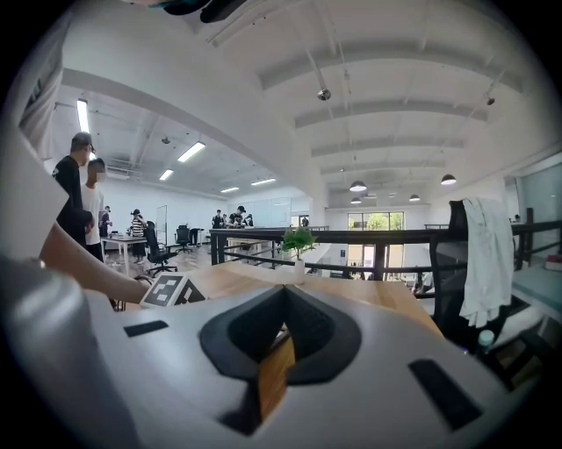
Of the spot at pixel 253,269 and the green plant at 299,238, the more distant from the viewpoint is the spot at pixel 253,269.
The spot at pixel 264,223 has a depth from the camera of 5.29 m.
Of the spot at pixel 320,284 and the spot at pixel 334,104, the one sitting further away is the spot at pixel 334,104.
The spot at pixel 373,111 is at a depth of 2.10 m.
Out of the spot at pixel 341,183 and the spot at pixel 274,250, closest to the camera is the spot at pixel 274,250.
